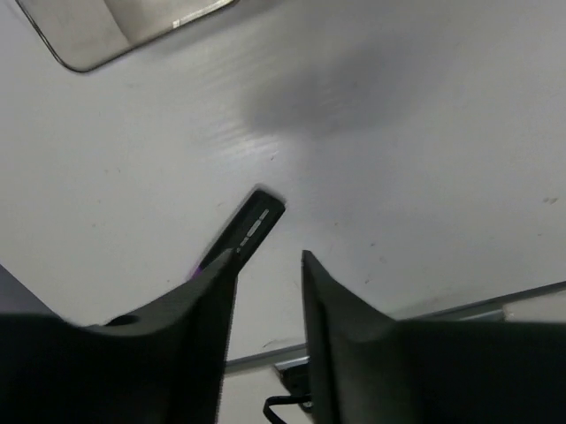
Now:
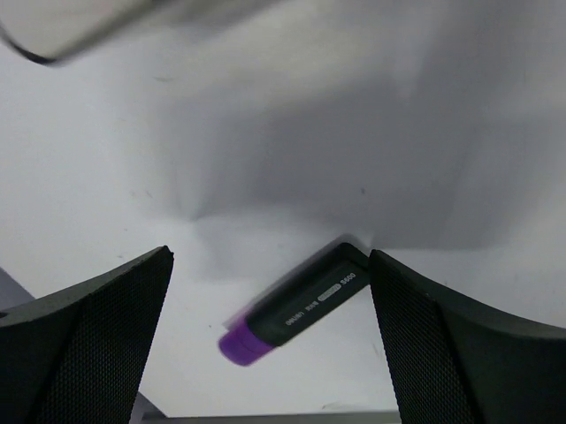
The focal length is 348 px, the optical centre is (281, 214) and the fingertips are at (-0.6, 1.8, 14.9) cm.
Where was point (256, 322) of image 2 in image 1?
[209, 264]
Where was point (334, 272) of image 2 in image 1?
[255, 210]
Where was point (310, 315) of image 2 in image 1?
[245, 250]
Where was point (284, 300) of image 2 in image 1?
[225, 239]
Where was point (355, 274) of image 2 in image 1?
[269, 209]
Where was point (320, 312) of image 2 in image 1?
[252, 245]
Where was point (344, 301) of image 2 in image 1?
[268, 232]
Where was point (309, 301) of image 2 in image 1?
[242, 237]
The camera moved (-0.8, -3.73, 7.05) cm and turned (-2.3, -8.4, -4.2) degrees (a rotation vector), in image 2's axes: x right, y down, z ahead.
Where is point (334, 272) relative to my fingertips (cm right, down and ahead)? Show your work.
Same point in image 1: (255, 210)
Lens distortion: small
With the camera's turn undone = (255, 210) rotated by (2.3, 8.4, 4.2) degrees = (307, 196)
Shift in y = 196 − 272 = -76 px
Pixels from centre = 196 − 214 = -18 px
Depth = (focal length × move down − pixels from centre × move ahead) ÷ shift = (348 × (-3.73) − (-18) × 7.05) ÷ (-76) = (-1298.04 − (-126.9)) ÷ (-76) = -1171.14 ÷ (-76) = 15.4 cm
Right of the camera = (x − centre x) × depth ÷ focal length = (334 − 281) × 15.4 ÷ 348 = 2.3 cm
Down from the camera = (y − centre y) × depth ÷ focal length = (272 − 214) × 15.4 ÷ 348 = 2.6 cm
Offset = (right, down, depth) − fingertips = (2.3, 2.6, 15.4) − (-0.6, 1.8, 14.9) = (2.9, 0.8, 0.5) cm
Would closing now pinch that exact spot? maybe
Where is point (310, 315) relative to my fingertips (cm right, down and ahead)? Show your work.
Same point in image 1: (245, 250)
Lens distortion: small
With the camera's turn undone = (245, 250) rotated by (2.3, 8.4, 4.2) degrees = (294, 235)
Shift in y = 235 − 315 = -80 px
Pixels from centre = 235 − 214 = 21 px
Depth = (focal length × move down − pixels from centre × move ahead) ÷ shift = (348 × (-3.73) − 21 × 7.05) ÷ (-80) = (-1298.04 − 148.05) ÷ (-80) = -1446.09 ÷ (-80) = 18.1 cm
Right of the camera = (x − centre x) × depth ÷ focal length = (310 − 281) × 18.1 ÷ 348 = 1.5 cm
Down from the camera = (y − centre y) × depth ÷ focal length = (315 − 214) × 18.1 ÷ 348 = 5.3 cm
Offset = (right, down, depth) − fingertips = (1.5, 5.3, 18.1) − (-0.6, 1.8, 14.9) = (2.1, 3.5, 3.2) cm
Would closing now pinch that exact spot? no
